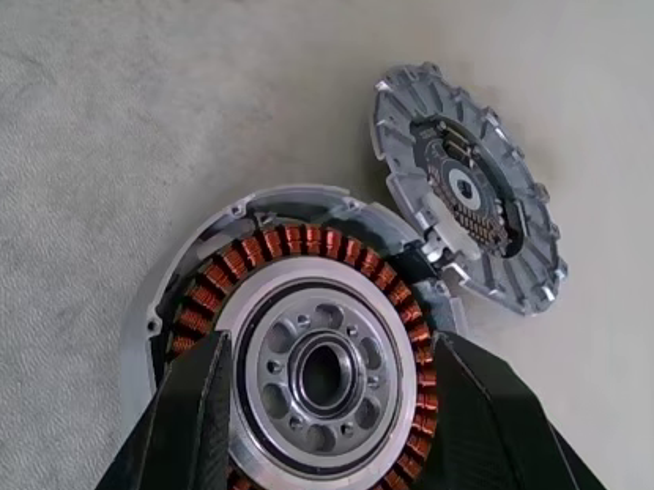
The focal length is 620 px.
Between the spot at column 449, row 96 and the spot at column 300, row 204, the more distant from the lens is the spot at column 449, row 96.
The estimated depth of the spot at column 134, row 352 from the camera is 129 millimeters.
Relative to the camera, the motor housing at column 306, row 241 sits at a depth of 155 millimeters.
